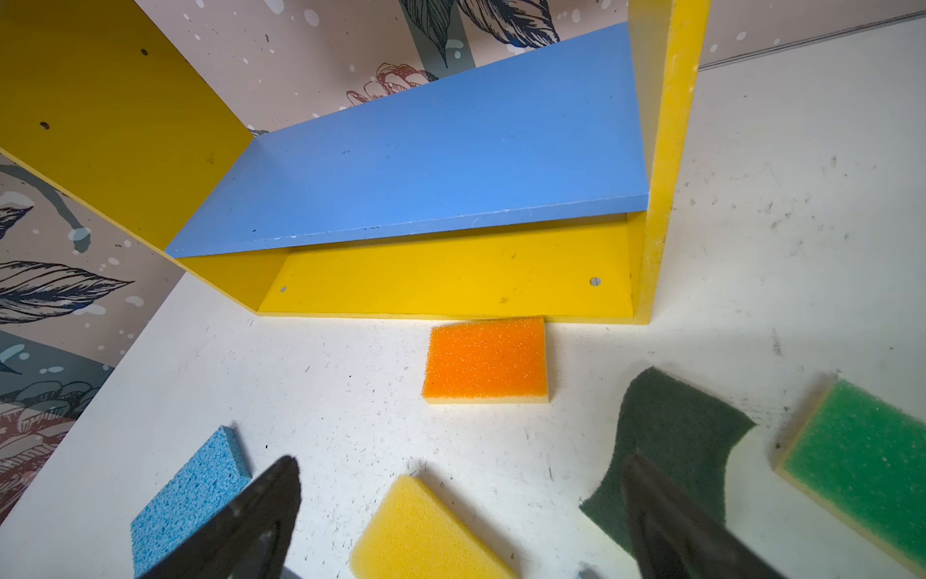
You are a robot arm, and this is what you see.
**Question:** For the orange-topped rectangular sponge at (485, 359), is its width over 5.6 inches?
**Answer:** no

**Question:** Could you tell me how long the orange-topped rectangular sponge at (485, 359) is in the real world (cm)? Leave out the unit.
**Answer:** 11.4

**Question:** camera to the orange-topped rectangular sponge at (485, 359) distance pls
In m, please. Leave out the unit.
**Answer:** 0.299

